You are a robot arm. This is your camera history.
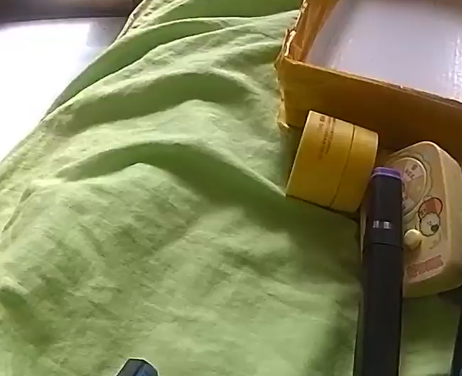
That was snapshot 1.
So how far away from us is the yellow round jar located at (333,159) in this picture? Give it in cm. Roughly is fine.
It's 18 cm away.
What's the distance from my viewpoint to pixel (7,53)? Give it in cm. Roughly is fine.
Approximately 144 cm.
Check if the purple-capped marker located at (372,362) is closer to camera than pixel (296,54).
yes
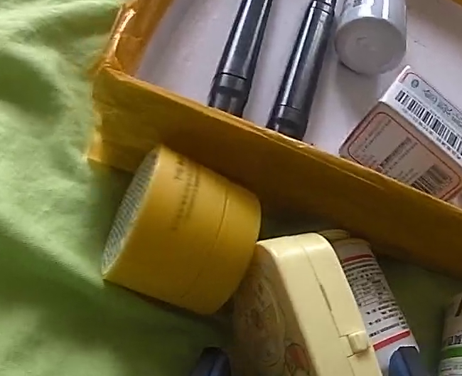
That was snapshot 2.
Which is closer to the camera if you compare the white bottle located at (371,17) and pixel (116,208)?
pixel (116,208)
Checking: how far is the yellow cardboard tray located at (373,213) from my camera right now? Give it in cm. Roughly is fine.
Approximately 13 cm.
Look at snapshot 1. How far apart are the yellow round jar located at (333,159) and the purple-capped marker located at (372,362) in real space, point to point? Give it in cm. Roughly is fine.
Around 8 cm.
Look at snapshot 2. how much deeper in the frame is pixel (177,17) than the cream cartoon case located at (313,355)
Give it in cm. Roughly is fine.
8 cm farther.
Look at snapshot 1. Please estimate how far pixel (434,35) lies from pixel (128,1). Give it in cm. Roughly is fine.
They're about 135 cm apart.
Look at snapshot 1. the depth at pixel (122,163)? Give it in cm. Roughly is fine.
About 21 cm.
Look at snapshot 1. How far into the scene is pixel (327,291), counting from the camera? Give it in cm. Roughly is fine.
Roughly 17 cm from the viewpoint.
